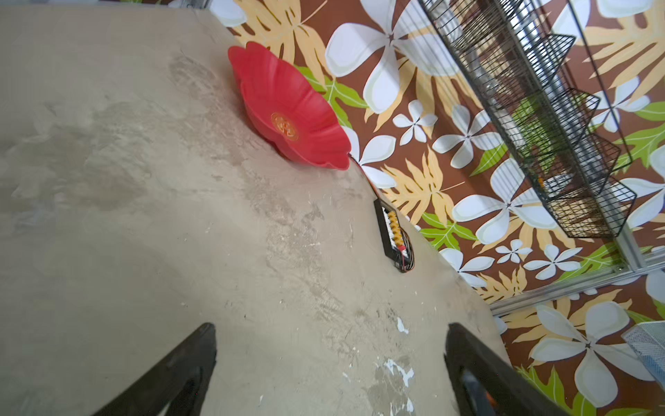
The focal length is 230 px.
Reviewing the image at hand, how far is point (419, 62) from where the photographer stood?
48.9cm

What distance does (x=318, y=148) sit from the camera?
1.558 ft

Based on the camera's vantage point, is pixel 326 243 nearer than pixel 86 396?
No

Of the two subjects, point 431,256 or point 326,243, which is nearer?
point 326,243

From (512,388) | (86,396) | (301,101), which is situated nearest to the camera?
(512,388)

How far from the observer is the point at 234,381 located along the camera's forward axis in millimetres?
186

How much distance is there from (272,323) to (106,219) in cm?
16.0

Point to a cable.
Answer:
[408,249]

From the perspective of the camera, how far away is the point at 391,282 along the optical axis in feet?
1.415

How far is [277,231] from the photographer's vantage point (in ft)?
0.970

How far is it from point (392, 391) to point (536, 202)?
0.613 m

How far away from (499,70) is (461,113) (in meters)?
0.094

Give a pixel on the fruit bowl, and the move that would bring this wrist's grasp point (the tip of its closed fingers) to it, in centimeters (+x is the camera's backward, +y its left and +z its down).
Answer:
[287,107], offset (-38.7, 8.8, -23.8)

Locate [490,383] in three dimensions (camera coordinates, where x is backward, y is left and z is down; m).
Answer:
(-0.070, -0.048, 0.050)

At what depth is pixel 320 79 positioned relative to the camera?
538mm

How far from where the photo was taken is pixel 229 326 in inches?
7.98

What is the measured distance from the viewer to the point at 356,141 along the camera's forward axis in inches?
23.78

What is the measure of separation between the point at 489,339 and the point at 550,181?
0.425 metres

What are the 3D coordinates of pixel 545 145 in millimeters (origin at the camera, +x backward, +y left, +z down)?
(-530, -487, -128)
